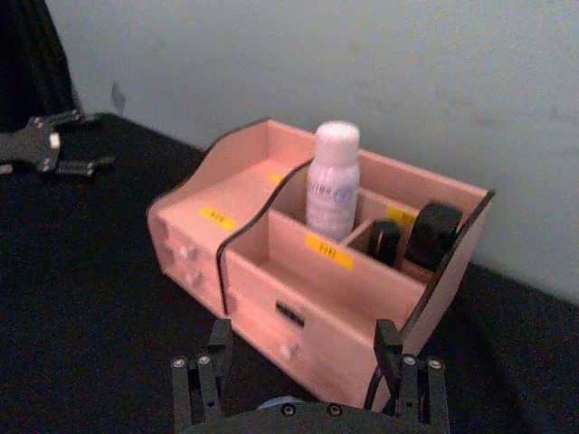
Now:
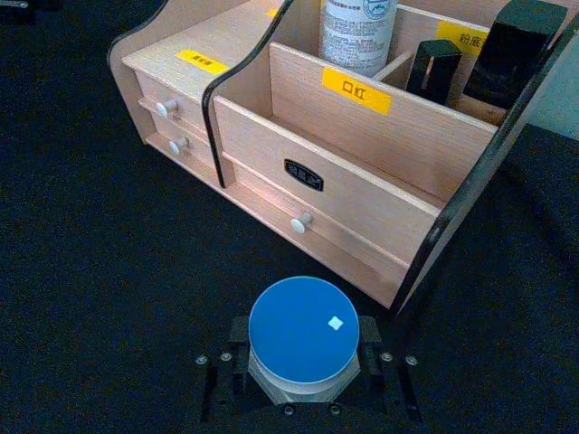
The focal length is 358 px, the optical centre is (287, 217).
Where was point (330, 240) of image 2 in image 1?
[311, 365]
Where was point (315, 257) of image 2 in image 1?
[299, 379]
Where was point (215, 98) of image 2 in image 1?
[227, 250]
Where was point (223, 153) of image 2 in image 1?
[229, 289]
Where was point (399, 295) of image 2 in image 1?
hidden
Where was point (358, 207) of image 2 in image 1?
[329, 342]
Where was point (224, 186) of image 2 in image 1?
[227, 313]
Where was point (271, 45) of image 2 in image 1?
[269, 212]
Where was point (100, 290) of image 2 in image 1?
[118, 405]
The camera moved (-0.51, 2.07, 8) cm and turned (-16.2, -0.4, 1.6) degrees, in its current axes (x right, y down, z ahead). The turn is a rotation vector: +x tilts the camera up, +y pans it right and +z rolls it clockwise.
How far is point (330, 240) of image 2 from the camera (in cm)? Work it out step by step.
Same point in image 1: (311, 365)
Lens distortion: small
Without the rotation = (311, 365) rotated by (16.2, 0.4, -1.6) degrees = (314, 256)
Shift in x = 314 - 330 = -16 px
Pixels from centre = 314 - 287 = 27 px
Depth = (focal length × move right - pixels from centre × move ahead) / shift = (358 × (-0.51) - 27 × 8) / (-16) = (-182.58 - 216) / (-16) = -398.58 / (-16) = 24.9 cm
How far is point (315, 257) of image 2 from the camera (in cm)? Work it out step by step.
Same point in image 1: (299, 379)
Lens distortion: small
Without the rotation = (299, 379) rotated by (16.2, 0.4, -1.6) degrees = (303, 268)
Shift in x = 303 - 315 = -12 px
Pixels from centre = 303 - 287 = 16 px
Depth = (focal length × move right - pixels from centre × move ahead) / shift = (358 × (-0.51) - 16 × 8) / (-12) = (-182.58 - 128) / (-12) = -310.58 / (-12) = 25.9 cm
